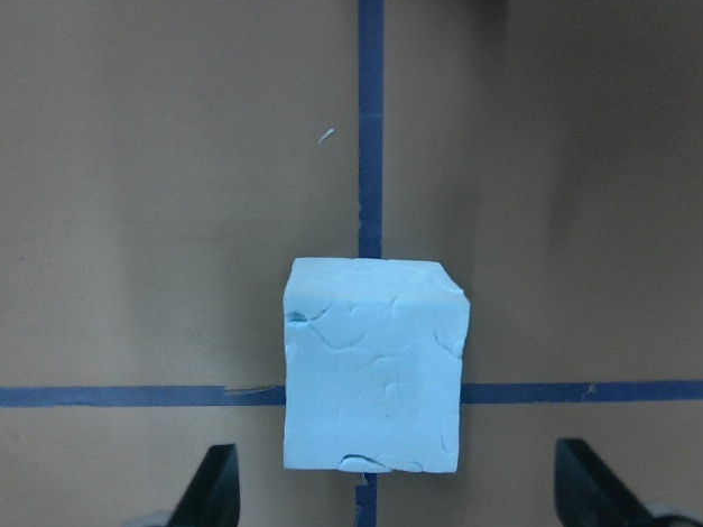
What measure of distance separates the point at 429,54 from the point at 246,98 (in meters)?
0.074

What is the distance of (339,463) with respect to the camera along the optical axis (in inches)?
6.80

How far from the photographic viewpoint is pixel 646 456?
24.4cm

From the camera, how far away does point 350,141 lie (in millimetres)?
209

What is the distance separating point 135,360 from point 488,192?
168mm

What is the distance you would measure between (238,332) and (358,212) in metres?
0.074

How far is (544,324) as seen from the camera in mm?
228

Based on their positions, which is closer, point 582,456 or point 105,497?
point 582,456

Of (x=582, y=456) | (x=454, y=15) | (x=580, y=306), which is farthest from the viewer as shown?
(x=580, y=306)

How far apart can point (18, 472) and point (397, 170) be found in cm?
22.1

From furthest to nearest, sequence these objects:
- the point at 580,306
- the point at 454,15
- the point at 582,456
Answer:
the point at 580,306 > the point at 454,15 > the point at 582,456

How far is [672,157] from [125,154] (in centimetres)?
22.2

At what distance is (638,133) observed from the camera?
0.691 feet

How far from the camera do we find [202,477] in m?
0.126

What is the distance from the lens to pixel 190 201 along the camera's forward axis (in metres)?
0.214

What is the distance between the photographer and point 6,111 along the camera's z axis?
0.204 metres

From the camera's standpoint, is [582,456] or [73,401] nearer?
[582,456]

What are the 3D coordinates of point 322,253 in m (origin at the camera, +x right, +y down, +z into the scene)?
(-0.012, -0.004, 0.219)

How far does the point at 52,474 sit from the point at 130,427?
0.046m

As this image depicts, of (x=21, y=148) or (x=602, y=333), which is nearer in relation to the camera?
(x=21, y=148)

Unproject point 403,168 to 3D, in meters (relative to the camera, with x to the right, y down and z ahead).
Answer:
(0.021, -0.039, 0.212)

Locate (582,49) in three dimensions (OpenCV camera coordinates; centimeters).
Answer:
(9.0, -8.3, 20.3)

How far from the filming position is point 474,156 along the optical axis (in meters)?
0.211
